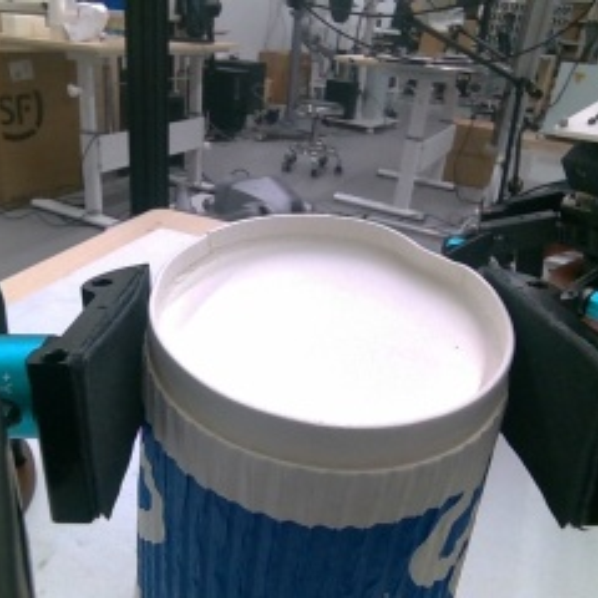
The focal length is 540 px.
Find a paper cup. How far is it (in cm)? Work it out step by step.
Pixel: (332, 337)
Edge pixels: (147, 405), (498, 413)
Size in pixels = sqrt((498 - 147)**2 + (413 - 405)**2) = 351 px
True size ~ 5.2 cm
Distance = focal length * true size / size in pixels = 540 * 5.2 / 351 = 8.0 cm
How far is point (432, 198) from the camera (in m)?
3.105
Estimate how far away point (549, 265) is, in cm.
36.5
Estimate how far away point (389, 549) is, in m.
0.074
